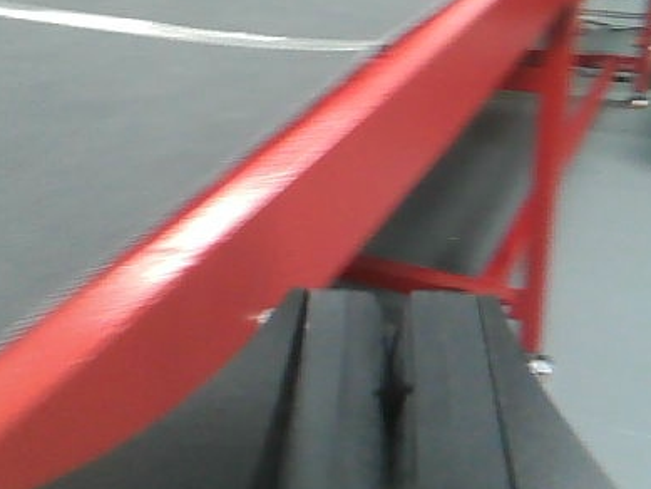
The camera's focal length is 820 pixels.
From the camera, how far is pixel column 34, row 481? 28.7 centimeters
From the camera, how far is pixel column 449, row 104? 64.9 centimeters
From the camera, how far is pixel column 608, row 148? 243.9 centimeters
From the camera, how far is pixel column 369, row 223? 52.2 centimeters
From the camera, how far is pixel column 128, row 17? 71.0 centimeters
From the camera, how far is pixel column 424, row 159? 60.7 centimeters
